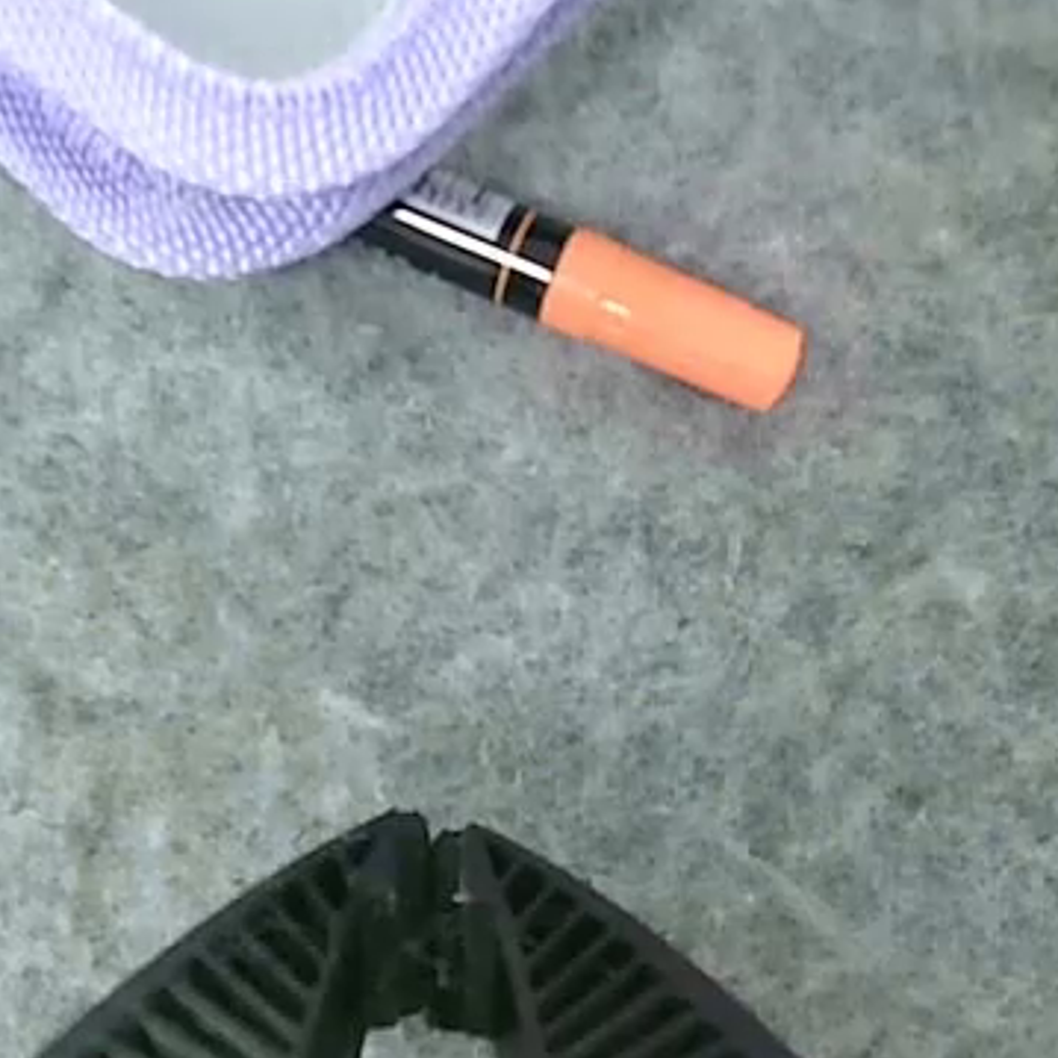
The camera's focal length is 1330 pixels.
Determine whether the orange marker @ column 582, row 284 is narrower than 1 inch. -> Yes.
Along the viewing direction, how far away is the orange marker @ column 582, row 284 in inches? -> Approx. 5.7 inches.
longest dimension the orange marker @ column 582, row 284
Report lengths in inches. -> Approx. 1.9 inches.
